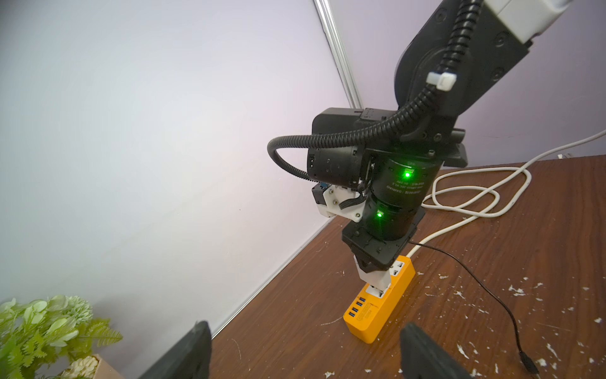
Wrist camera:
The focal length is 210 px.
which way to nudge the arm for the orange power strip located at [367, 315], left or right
Right.
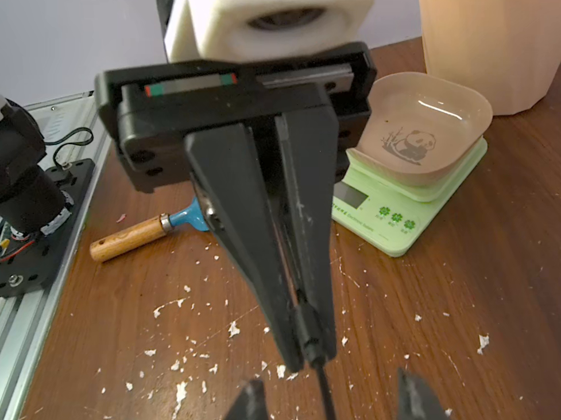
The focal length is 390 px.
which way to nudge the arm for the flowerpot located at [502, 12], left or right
Right.
